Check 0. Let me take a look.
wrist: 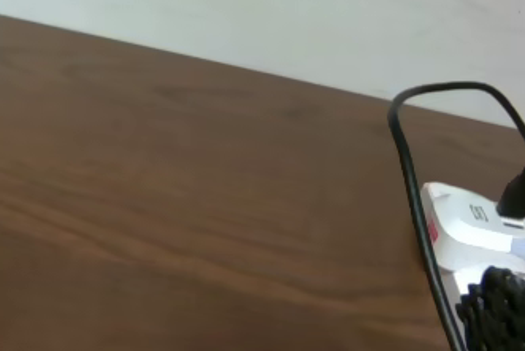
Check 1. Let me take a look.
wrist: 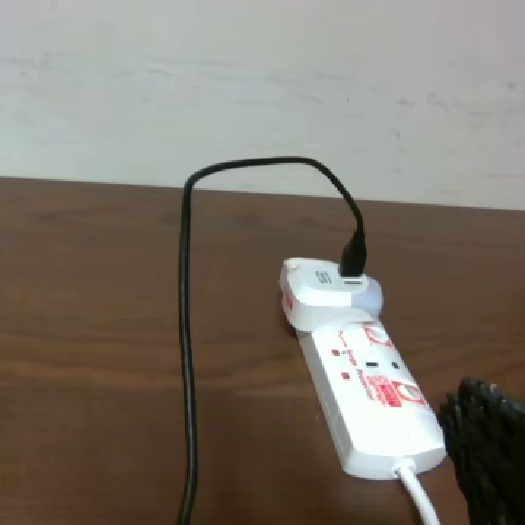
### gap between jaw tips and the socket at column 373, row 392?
23.7 centimetres.

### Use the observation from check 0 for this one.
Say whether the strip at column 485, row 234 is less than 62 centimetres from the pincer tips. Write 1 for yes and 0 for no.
1

